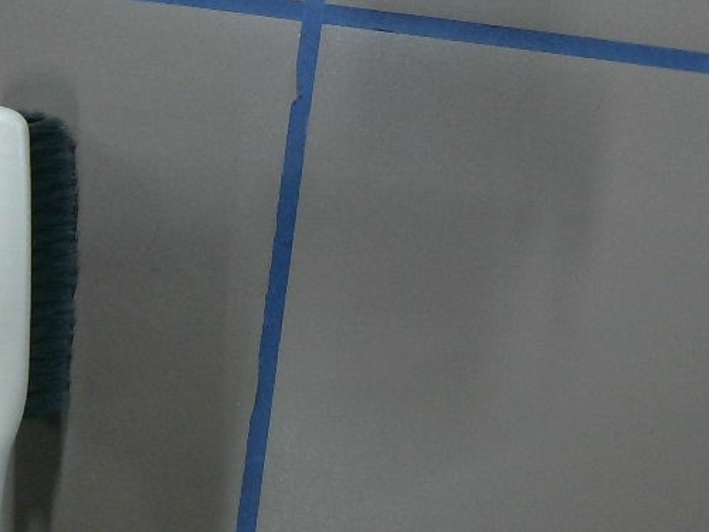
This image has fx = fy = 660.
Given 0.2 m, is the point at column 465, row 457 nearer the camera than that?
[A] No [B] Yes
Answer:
[A]
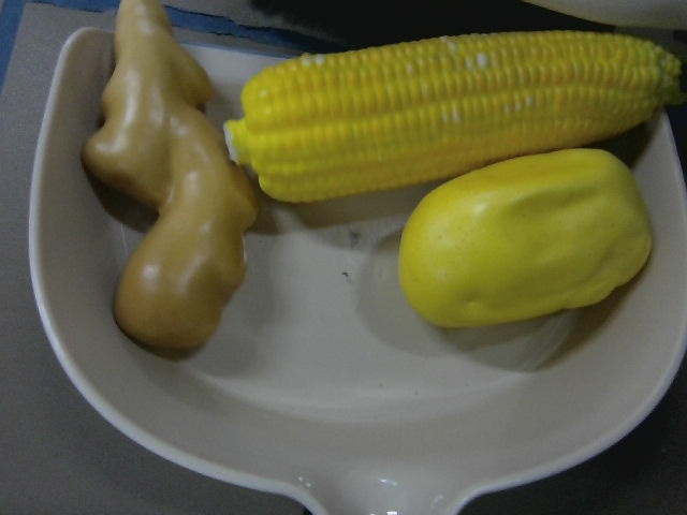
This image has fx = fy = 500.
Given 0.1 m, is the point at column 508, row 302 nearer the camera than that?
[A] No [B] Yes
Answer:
[A]
